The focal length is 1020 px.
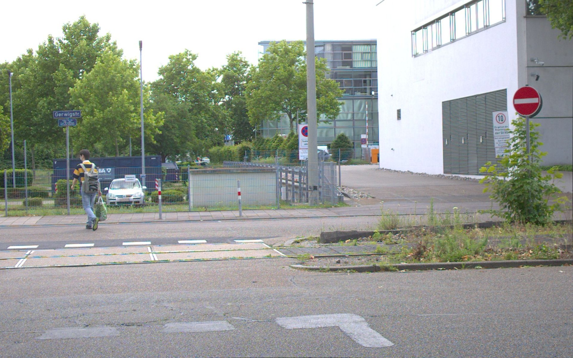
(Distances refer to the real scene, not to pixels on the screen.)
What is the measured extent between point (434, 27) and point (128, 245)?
34.3 m

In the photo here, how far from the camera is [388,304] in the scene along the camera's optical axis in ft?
33.3

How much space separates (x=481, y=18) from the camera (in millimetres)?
42962

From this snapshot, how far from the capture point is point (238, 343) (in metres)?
8.23

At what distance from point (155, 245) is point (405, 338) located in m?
10.2

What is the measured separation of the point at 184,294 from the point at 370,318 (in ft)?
8.99

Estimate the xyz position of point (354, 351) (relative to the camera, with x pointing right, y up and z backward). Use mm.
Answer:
(542, -1343, -7861)

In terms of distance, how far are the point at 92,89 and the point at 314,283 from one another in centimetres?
5824

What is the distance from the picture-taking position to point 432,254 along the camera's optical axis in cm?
1472

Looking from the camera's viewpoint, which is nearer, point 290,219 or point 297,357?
point 297,357

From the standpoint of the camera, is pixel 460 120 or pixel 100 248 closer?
pixel 100 248

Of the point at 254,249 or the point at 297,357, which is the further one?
the point at 254,249

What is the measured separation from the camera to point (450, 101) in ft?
155

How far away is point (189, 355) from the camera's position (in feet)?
25.4

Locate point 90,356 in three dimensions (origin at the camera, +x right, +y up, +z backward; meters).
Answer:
(-1.47, -1.36, -7.75)

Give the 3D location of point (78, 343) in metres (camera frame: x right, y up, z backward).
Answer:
(-1.68, -1.37, -8.37)

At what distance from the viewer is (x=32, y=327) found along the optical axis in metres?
9.21

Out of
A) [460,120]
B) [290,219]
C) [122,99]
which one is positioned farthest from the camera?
[122,99]

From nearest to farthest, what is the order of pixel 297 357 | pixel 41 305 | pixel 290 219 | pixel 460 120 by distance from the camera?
pixel 297 357 < pixel 41 305 < pixel 290 219 < pixel 460 120

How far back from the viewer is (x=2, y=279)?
13594 mm

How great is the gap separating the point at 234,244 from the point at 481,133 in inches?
1053

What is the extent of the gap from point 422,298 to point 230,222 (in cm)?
1400

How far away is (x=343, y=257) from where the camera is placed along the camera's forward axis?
50.9 ft
